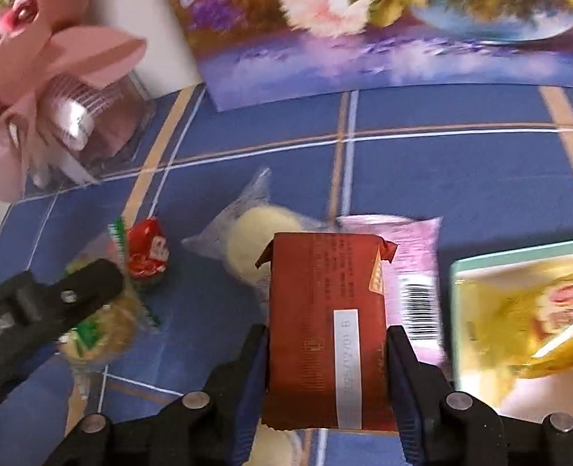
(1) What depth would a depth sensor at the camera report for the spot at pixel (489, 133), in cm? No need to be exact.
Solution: approx. 25 centimeters
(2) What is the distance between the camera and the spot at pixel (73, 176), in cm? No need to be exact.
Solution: approx. 36 centimeters
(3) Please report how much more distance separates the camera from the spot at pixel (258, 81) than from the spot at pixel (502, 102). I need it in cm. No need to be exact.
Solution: approx. 8 centimeters
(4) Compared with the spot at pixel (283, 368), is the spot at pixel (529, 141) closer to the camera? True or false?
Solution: false
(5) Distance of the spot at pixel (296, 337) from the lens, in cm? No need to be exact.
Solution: approx. 11 centimeters
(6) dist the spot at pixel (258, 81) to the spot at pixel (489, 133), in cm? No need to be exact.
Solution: approx. 23 centimeters
